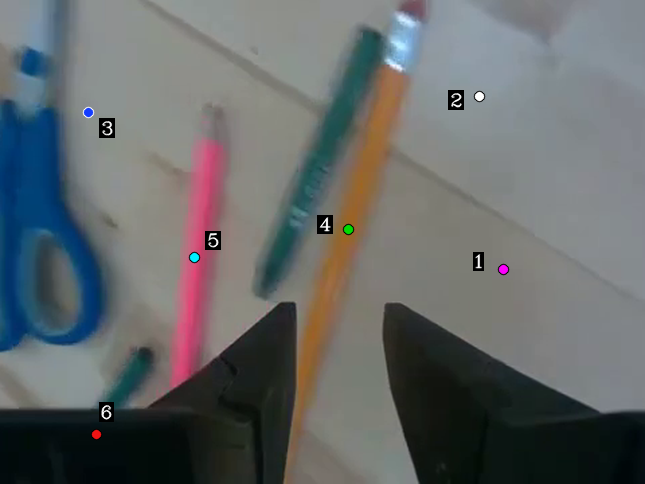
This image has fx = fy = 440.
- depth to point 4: 136 millimetres
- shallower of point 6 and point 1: Point 6
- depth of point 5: 151 millimetres
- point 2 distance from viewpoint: 125 millimetres
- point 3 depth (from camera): 160 millimetres
